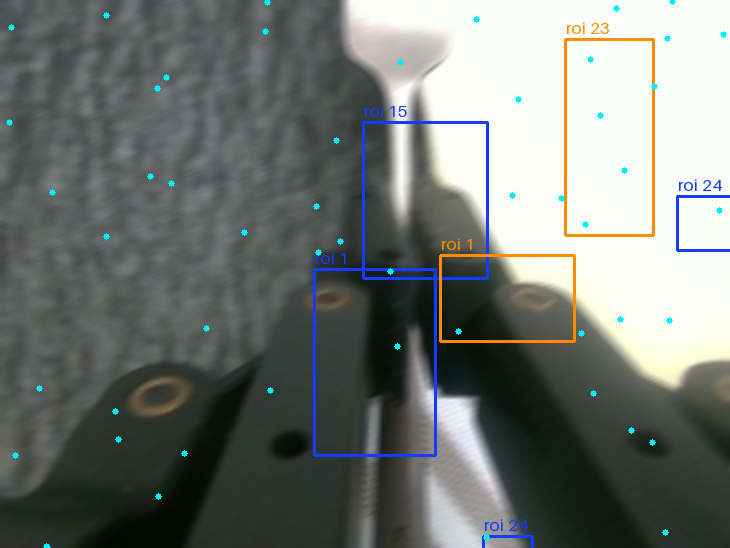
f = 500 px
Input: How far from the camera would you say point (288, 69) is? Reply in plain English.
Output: Point (288, 69) is at a depth of 144 millimetres.
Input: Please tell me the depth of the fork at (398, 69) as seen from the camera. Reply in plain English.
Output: The range from the camera to the fork at (398, 69) is 130 millimetres.
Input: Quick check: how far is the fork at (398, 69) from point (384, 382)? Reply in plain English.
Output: A straight line from the fork at (398, 69) to point (384, 382) would be 82 millimetres long.
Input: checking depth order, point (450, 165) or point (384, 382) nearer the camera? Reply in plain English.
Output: Between point (450, 165) and point (384, 382), the lens is nearest to point (384, 382).
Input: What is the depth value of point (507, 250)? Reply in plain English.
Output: From where the picture was taken, point (507, 250) is about 164 millimetres away.
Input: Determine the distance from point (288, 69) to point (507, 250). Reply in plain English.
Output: Going straight from point (288, 69) to point (507, 250) covers 89 millimetres.
